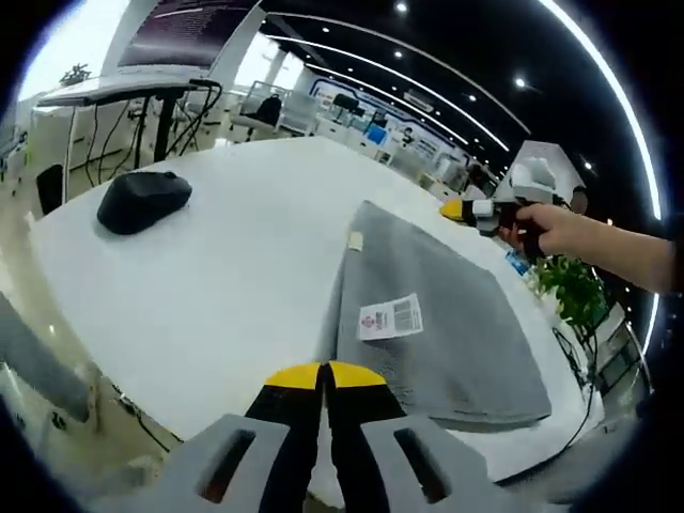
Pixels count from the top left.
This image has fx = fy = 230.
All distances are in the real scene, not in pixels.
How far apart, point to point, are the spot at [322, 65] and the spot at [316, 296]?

It's about 680.8 cm.

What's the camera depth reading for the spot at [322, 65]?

I'd estimate 445.9 cm.

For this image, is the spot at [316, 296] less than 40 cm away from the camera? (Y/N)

Y

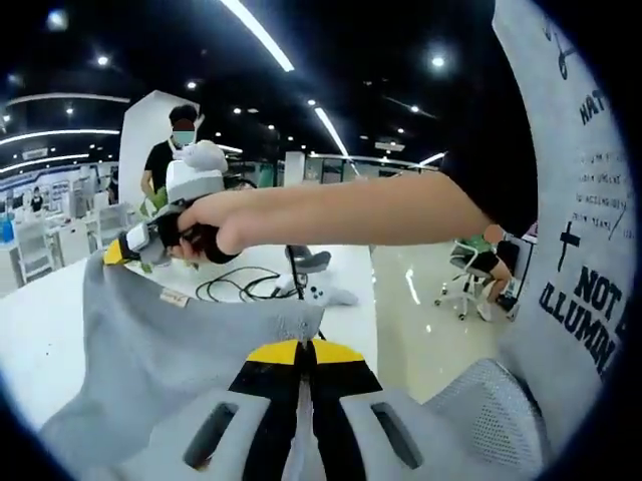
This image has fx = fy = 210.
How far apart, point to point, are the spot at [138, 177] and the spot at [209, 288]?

It's about 295.0 cm.

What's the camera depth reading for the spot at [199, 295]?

I'd estimate 49.4 cm.

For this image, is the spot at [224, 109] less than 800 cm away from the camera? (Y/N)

Y

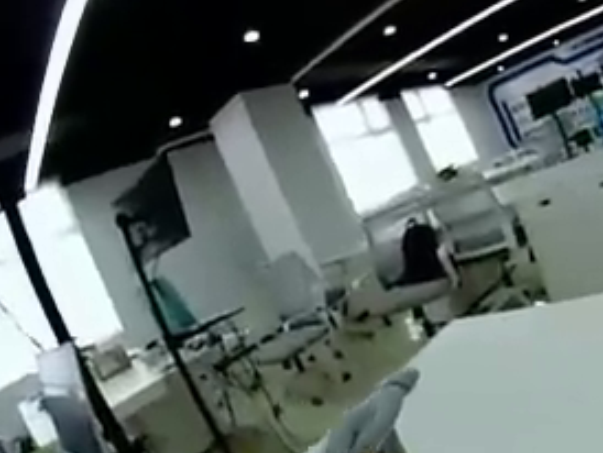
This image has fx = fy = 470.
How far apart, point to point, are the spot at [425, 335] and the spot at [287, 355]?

It's about 108.9 cm.

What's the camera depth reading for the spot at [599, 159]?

I'd estimate 257.6 cm.

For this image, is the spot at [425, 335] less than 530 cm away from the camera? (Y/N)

Y

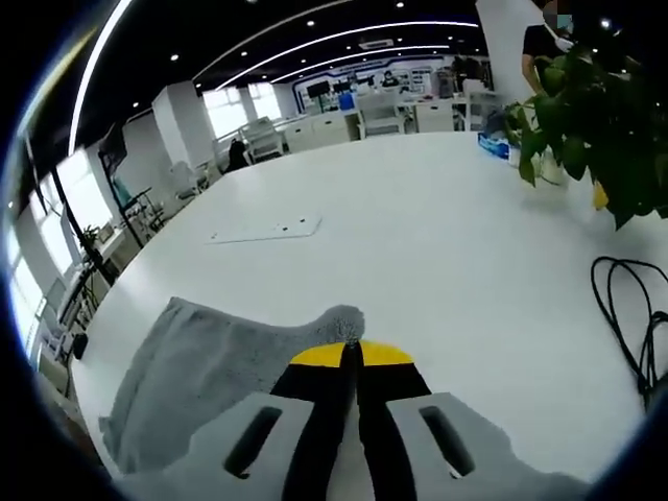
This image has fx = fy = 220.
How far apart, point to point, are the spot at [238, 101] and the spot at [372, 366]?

It's about 653.8 cm.

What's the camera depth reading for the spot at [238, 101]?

I'd estimate 451.6 cm.

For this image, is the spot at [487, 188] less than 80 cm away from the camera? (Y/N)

Y

